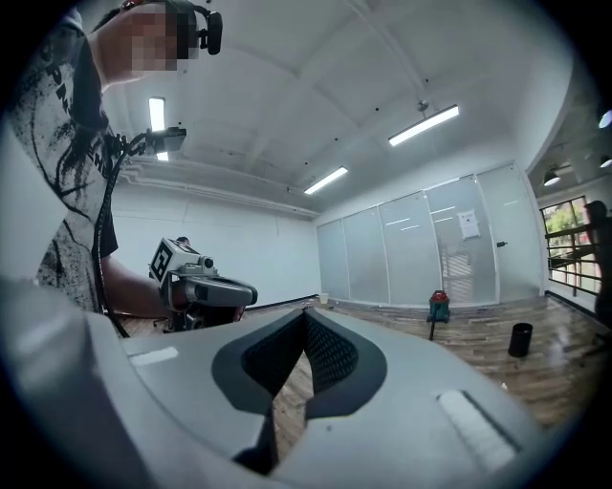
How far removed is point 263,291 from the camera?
140.68 inches

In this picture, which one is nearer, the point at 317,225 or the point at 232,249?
the point at 232,249

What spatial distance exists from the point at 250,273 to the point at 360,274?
110.16 inches

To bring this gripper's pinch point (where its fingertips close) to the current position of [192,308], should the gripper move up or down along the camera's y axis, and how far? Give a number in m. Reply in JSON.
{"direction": "down", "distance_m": 0.054}

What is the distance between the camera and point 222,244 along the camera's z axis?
10.379ft

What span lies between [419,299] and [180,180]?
5.693 m

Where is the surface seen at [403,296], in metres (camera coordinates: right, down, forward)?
(2.056, 1.239, 2.636)

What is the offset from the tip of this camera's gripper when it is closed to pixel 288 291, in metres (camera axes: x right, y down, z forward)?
(-0.515, 1.475, 3.888)

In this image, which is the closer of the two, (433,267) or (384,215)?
(433,267)

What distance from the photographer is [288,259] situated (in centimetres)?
418.5

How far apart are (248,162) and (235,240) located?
6.660 ft

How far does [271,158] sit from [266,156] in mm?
135

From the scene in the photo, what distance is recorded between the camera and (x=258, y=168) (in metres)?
3.654

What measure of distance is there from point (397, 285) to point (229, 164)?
500.7cm

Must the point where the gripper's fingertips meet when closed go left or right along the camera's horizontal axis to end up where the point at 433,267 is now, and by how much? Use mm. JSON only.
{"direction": "right", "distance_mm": 2445}

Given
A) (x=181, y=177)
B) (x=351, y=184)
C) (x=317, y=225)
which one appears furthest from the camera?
(x=317, y=225)

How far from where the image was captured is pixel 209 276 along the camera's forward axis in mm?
216

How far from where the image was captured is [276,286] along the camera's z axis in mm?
3815

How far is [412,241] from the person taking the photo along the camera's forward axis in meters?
2.596

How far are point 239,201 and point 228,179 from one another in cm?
84.5

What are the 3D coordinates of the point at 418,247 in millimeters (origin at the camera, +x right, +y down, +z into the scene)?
(2255, 188, 2499)

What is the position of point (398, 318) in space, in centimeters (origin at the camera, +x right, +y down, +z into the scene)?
(162.6, 142.1, 212.7)

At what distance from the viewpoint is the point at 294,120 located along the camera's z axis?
2365 mm

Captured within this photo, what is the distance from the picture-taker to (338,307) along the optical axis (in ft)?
10.988

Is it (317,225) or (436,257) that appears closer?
(436,257)

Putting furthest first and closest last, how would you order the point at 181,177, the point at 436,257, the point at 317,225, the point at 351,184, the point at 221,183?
1. the point at 317,225
2. the point at 351,184
3. the point at 221,183
4. the point at 181,177
5. the point at 436,257

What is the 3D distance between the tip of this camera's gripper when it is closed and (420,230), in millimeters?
3317
